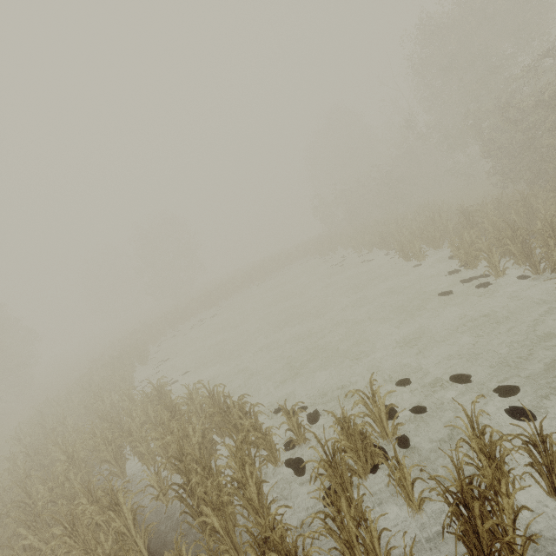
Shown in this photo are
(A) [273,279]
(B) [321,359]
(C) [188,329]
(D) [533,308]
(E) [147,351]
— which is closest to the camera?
(D) [533,308]

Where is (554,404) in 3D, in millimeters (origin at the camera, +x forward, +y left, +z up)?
(5707, -5680, -2595)

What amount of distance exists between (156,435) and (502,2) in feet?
96.8

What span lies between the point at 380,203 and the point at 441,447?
2740cm

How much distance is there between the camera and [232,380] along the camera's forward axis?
519 inches

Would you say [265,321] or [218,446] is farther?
[265,321]

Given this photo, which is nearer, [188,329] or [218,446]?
[218,446]

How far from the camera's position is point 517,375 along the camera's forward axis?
22.1ft

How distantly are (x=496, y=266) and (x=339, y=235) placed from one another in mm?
18736

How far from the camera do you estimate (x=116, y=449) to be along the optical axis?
9.12 meters

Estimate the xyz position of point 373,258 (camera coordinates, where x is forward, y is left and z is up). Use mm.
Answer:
(21156, -7239, 1488)

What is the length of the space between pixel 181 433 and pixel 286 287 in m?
18.0

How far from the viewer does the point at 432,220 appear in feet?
54.0

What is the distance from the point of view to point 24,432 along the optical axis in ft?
41.2

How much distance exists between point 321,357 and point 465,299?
6.11 m

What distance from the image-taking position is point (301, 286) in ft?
76.2

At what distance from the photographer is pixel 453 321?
9898mm

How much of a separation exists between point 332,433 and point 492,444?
4.06 meters

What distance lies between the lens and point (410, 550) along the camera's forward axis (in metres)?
2.96

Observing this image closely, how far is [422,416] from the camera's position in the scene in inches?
268

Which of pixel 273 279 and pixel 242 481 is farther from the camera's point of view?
pixel 273 279

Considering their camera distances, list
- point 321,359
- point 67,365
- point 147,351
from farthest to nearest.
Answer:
1. point 67,365
2. point 147,351
3. point 321,359
